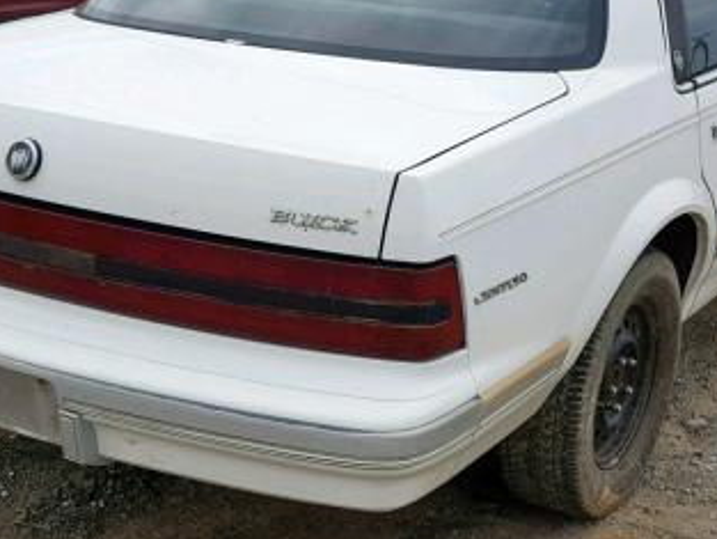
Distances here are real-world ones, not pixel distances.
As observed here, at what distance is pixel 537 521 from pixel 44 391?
1395 mm

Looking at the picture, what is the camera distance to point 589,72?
11.5ft

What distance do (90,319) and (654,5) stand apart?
1.67 meters

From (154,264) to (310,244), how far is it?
1.12 ft

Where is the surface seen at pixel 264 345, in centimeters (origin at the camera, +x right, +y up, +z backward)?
(-18, -15, -289)

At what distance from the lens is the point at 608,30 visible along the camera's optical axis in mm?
3598

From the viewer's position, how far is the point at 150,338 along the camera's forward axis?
2970 millimetres

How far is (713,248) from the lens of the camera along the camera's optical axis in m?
4.01

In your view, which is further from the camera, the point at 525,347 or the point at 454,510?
the point at 454,510

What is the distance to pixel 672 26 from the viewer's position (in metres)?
3.78

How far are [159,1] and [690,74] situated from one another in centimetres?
145

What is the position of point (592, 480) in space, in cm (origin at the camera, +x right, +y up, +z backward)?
(59, -53, -367)

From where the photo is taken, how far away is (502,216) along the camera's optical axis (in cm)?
297

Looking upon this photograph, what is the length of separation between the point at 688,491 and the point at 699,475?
0.11m

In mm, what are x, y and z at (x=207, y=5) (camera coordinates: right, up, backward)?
(-403, 702, -3888)

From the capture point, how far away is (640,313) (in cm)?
380

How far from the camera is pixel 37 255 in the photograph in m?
3.06

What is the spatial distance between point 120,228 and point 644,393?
1644mm

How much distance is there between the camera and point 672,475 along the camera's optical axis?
4.10 m

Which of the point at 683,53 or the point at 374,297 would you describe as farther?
the point at 683,53

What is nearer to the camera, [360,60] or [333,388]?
[333,388]
